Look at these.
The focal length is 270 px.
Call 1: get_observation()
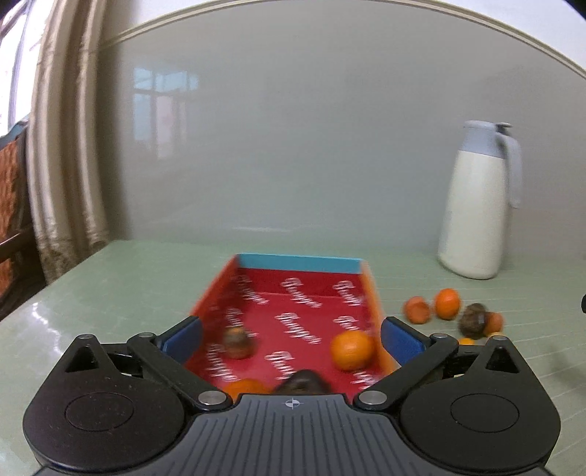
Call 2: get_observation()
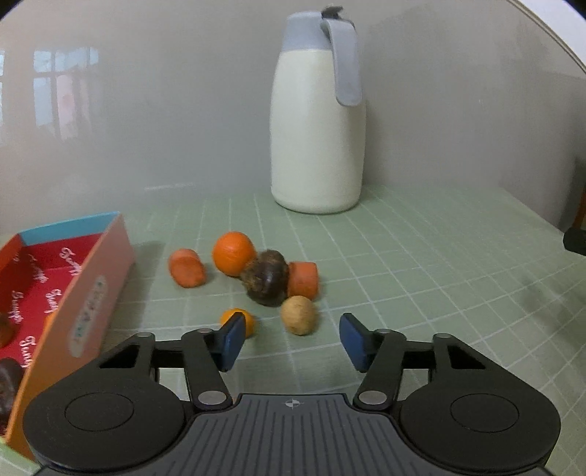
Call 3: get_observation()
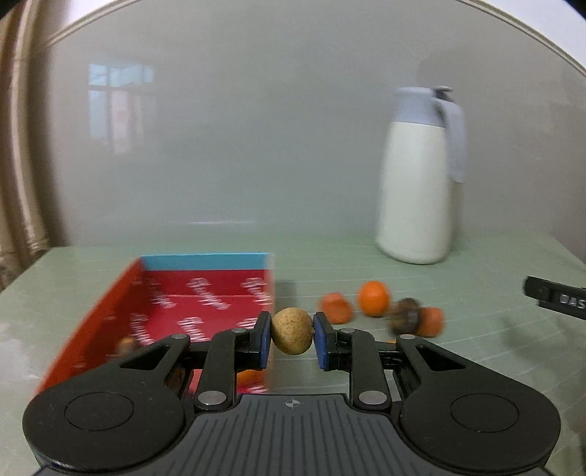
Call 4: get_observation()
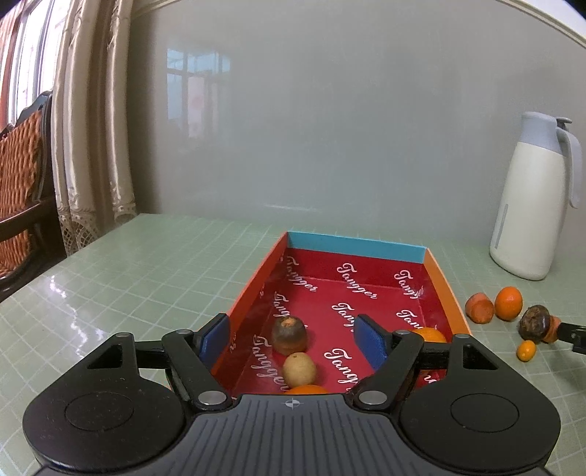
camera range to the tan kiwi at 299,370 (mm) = 173
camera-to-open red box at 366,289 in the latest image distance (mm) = 305
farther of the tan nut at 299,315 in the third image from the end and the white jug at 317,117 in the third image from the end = white jug
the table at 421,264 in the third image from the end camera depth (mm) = 256
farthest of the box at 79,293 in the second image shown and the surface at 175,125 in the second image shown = surface at 175,125 in the second image shown
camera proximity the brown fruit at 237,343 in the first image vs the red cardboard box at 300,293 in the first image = brown fruit
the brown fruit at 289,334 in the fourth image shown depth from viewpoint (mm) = 208
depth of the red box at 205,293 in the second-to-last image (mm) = 324
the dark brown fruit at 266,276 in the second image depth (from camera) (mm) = 195
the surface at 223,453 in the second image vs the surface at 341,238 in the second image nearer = surface at 223,453 in the second image
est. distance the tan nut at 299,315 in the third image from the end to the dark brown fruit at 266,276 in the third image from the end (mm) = 39
